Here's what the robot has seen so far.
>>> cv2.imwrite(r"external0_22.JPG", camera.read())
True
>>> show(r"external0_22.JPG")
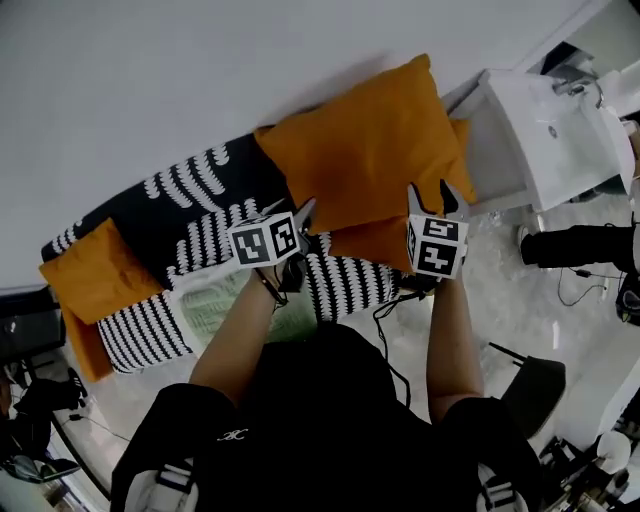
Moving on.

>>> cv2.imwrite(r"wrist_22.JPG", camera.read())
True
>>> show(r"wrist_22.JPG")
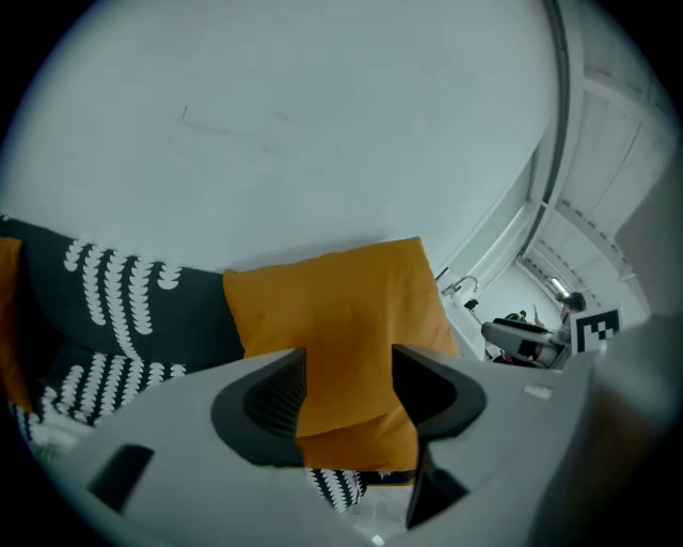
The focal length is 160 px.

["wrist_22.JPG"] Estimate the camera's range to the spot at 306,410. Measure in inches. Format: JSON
{"estimate_in": 7.6}
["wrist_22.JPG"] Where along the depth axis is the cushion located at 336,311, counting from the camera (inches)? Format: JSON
{"estimate_in": 10.0}
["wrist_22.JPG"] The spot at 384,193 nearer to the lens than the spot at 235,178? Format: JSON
{"estimate": false}
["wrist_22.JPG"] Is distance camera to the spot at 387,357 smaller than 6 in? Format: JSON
{"estimate": false}
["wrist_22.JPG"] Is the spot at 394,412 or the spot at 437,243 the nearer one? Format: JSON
{"estimate": "spot at 394,412"}
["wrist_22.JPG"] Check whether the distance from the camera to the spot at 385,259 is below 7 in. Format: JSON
{"estimate": false}
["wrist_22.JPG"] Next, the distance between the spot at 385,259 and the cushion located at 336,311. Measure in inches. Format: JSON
{"estimate_in": 5.8}
